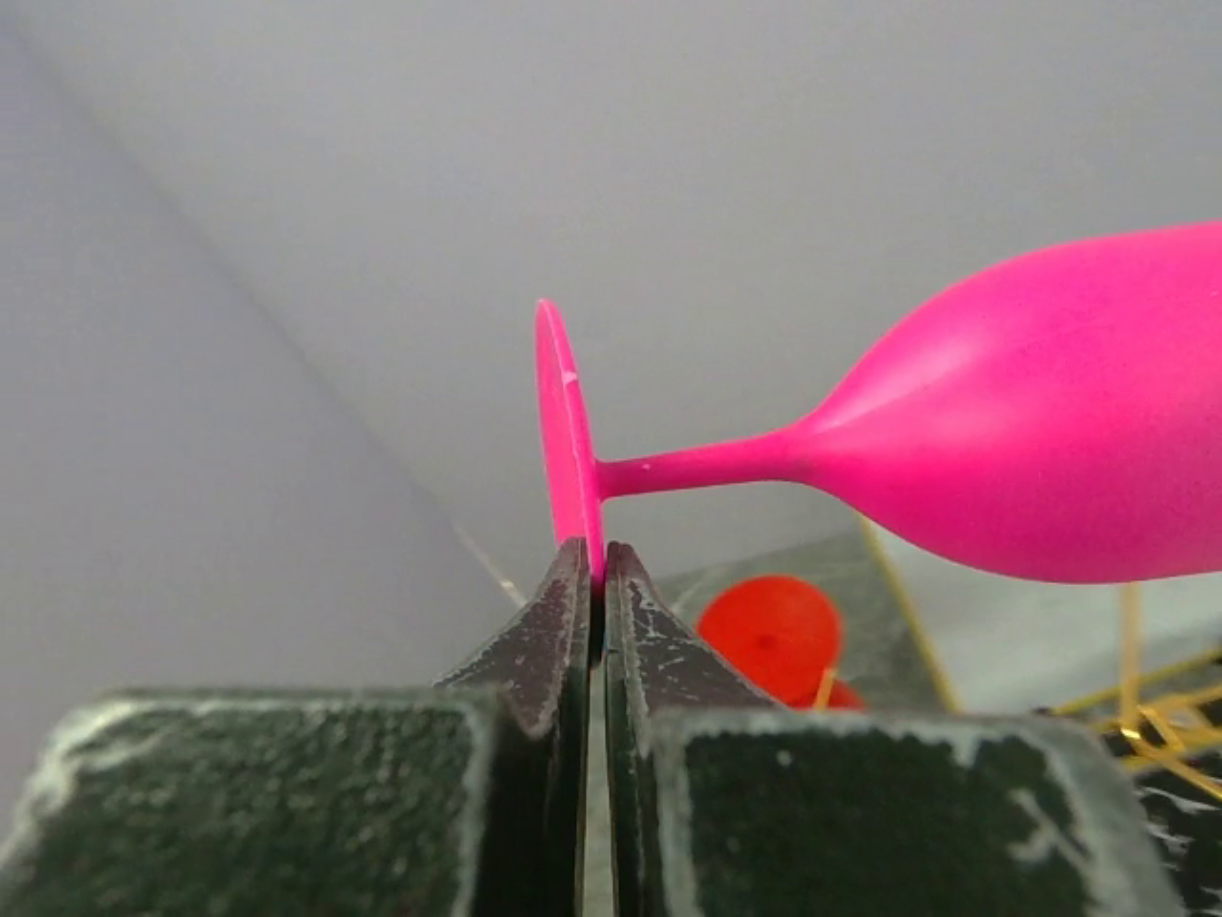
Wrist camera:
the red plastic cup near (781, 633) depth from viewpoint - 37.9 cm
